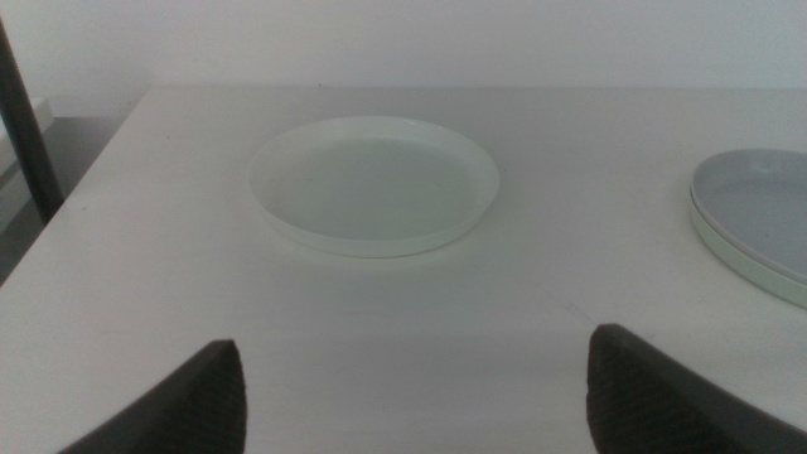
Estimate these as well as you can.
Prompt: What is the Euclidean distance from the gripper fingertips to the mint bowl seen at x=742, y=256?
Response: ~31.8 cm.

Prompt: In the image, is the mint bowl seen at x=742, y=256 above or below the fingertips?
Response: Above.

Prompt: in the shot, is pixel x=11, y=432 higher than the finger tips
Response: No.

